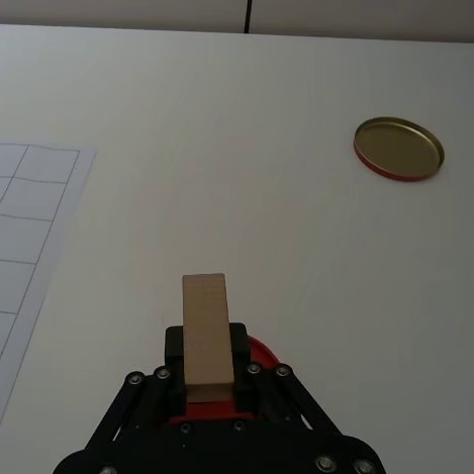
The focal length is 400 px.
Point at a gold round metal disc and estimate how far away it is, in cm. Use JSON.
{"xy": [392, 146], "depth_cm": 28.8}
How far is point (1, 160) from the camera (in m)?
0.278
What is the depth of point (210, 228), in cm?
25.3
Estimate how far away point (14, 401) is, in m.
0.202
